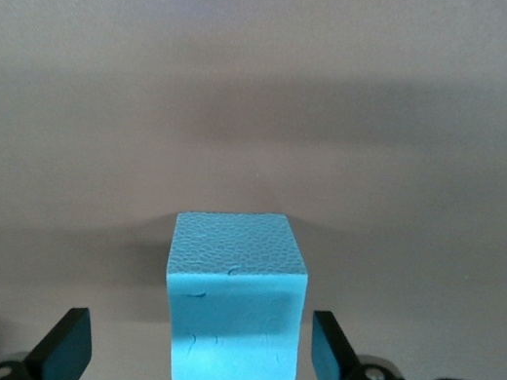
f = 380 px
<question>What's the vertical misalignment between the gripper heading and the blue block seen at (235, 302), seen in the wrist cam? I need it in cm.</question>
<answer>0.9 cm up</answer>
<question>distance from camera to the blue block seen at (235, 302)? I need it in cm.</question>
<answer>15.8 cm</answer>
